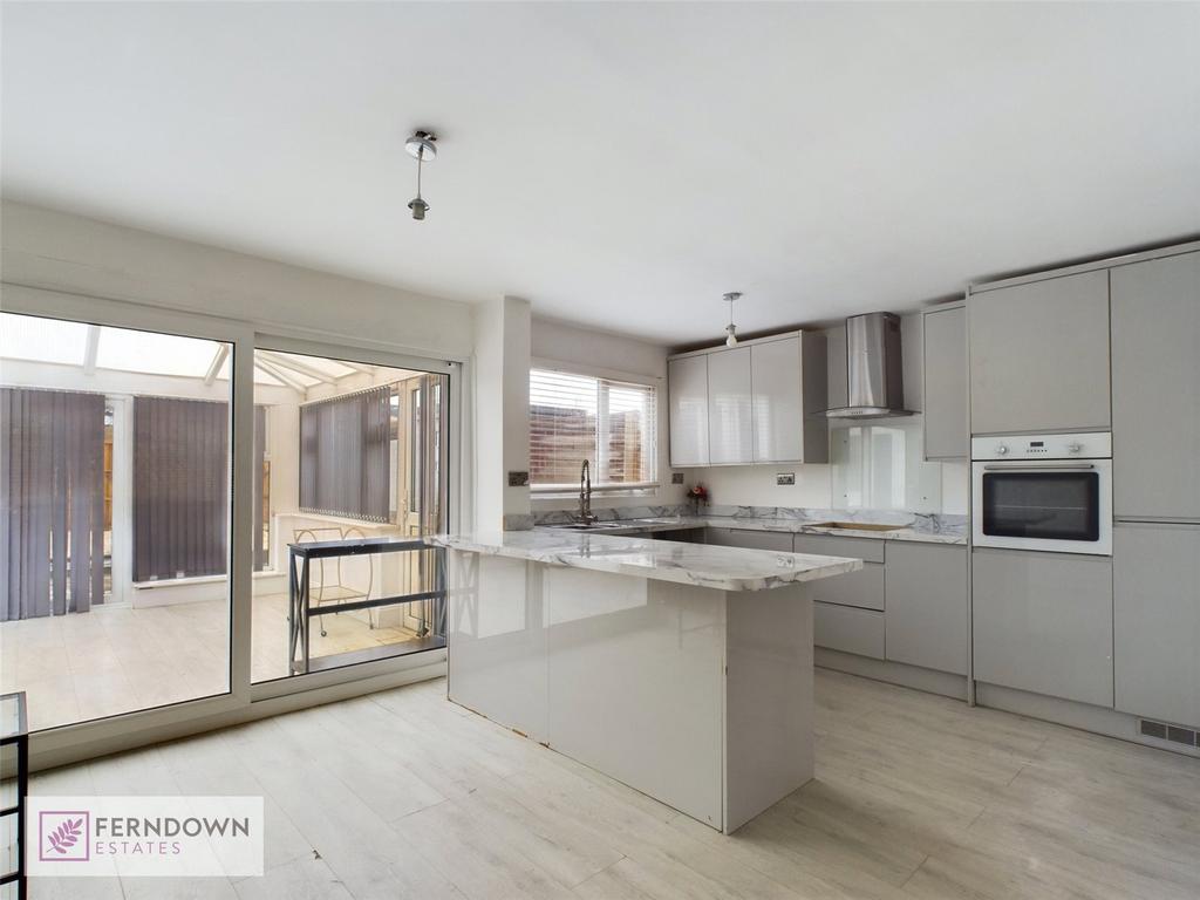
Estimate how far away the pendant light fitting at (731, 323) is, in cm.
403.5
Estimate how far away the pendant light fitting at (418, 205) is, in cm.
219.7
